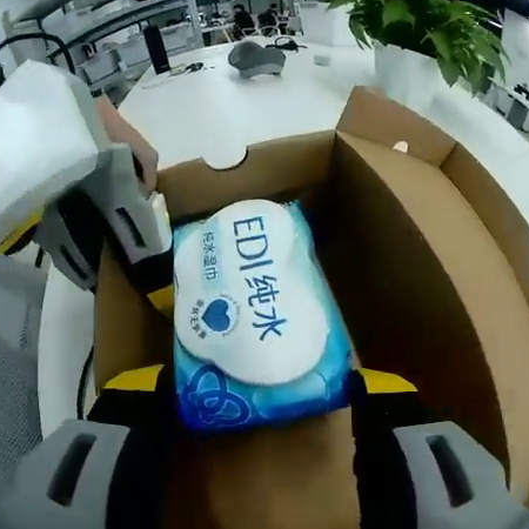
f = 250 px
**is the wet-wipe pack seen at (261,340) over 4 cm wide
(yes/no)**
Yes.

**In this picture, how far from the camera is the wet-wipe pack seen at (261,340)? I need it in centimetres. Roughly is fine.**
Roughly 11 cm from the viewpoint.

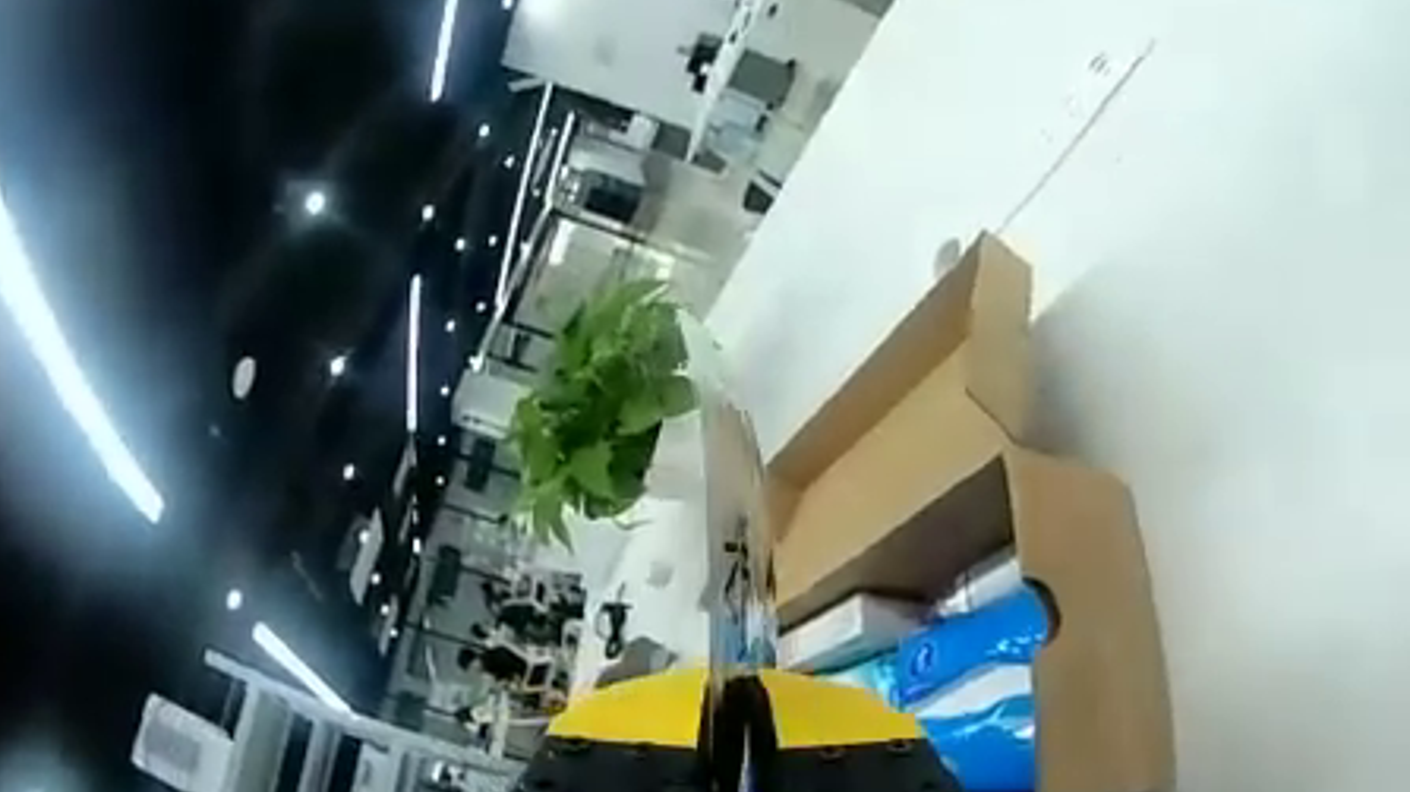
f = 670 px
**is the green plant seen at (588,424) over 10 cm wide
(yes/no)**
Yes.

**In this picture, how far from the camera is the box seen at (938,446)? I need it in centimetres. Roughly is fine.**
Roughly 35 cm from the viewpoint.

